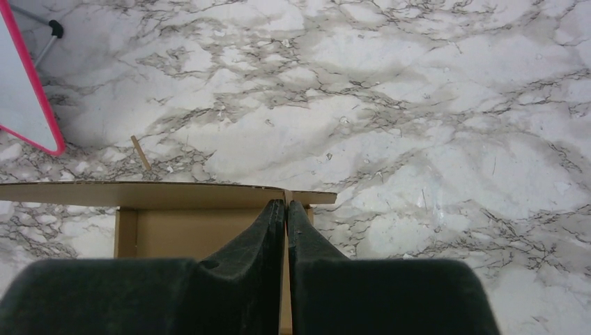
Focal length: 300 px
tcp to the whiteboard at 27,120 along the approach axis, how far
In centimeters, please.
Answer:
Roughly 16.1cm
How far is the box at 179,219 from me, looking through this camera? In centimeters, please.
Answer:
Roughly 32.6cm
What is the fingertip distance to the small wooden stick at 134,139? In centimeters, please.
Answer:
Roughly 29.2cm
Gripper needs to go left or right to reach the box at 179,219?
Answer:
Left
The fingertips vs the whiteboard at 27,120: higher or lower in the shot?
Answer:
Lower
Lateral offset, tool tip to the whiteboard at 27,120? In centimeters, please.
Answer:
Left 27.9cm
